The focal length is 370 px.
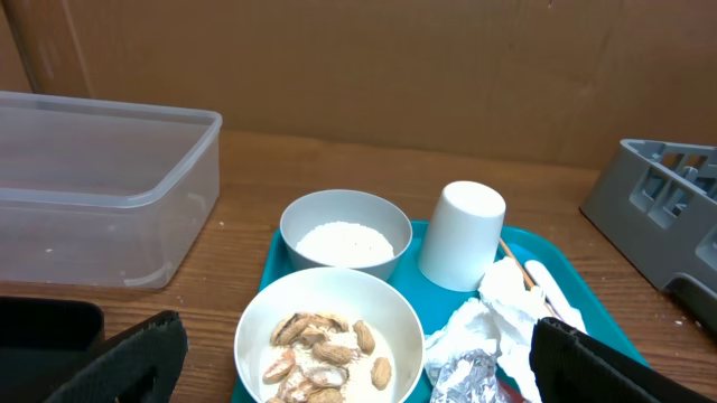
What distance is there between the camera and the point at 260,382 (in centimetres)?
23.9

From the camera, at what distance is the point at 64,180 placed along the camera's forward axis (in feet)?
1.378

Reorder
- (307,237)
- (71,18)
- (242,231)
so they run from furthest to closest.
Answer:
1. (71,18)
2. (242,231)
3. (307,237)

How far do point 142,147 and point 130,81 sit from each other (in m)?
0.253

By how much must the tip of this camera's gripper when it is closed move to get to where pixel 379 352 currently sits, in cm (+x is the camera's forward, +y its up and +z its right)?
(17.1, -7.6, 1.5)

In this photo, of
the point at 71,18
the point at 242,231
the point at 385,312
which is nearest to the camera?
the point at 385,312

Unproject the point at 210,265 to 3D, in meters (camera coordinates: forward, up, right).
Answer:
(0.336, -0.058, -0.139)

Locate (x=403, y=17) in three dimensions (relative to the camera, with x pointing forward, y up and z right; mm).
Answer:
(513, 263, 62)

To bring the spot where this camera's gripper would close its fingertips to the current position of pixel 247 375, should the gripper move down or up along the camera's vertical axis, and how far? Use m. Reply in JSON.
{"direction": "down", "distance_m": 0.067}

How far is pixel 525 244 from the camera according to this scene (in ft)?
1.316

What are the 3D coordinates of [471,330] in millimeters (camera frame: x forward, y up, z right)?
(286, -101, 87)

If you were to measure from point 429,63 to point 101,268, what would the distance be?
480 millimetres

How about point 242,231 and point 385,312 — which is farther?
point 242,231

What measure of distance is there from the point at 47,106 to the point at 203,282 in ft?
0.858

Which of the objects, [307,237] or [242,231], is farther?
[242,231]

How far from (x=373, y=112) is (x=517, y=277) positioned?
35.4 cm

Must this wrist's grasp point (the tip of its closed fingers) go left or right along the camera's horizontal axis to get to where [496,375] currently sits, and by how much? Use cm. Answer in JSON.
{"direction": "right", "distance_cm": 9.4}

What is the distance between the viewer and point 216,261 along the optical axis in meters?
0.341

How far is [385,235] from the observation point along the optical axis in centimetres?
36.5

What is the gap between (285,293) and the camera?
0.875ft

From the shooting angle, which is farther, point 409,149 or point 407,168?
point 409,149

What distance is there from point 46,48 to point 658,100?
949 mm

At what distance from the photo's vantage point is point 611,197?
45.0 cm

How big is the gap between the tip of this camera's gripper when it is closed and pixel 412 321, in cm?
16.4

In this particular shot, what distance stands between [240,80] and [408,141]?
0.936 ft

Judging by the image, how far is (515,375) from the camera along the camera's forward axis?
23.1 cm

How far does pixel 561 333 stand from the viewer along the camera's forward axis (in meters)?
0.083
